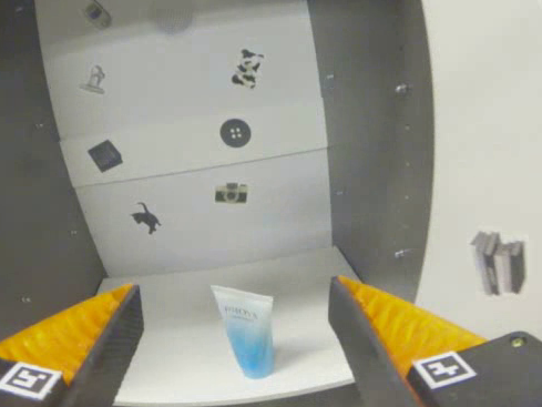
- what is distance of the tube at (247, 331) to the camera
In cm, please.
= 27.7
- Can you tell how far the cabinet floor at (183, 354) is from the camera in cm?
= 34.7
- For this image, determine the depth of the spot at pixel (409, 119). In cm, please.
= 24.1
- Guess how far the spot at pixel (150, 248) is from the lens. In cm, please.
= 48.8
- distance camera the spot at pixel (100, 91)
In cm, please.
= 39.3
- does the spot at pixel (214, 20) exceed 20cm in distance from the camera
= yes
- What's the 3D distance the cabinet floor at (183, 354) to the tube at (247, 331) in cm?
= 12.0
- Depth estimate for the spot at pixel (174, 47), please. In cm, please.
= 38.8
